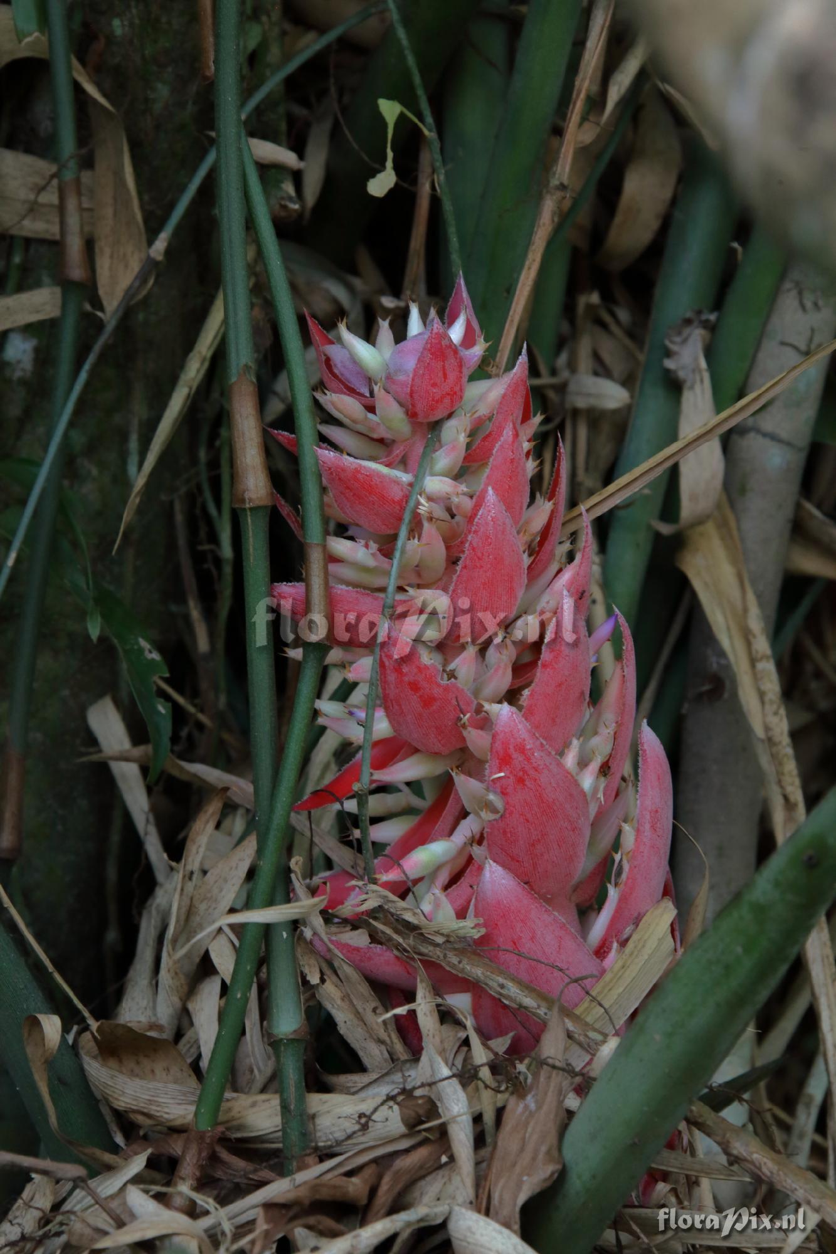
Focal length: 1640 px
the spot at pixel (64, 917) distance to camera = 68.5 centimetres
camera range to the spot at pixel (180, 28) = 69.2 centimetres
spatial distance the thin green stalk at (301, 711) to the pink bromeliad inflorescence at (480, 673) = 5.9 centimetres
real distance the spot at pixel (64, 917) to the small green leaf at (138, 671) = 11.4 centimetres
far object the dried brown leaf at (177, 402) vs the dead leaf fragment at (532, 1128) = the dried brown leaf
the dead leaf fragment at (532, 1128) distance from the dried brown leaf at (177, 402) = 33.6 centimetres
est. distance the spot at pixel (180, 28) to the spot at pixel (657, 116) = 23.2 centimetres
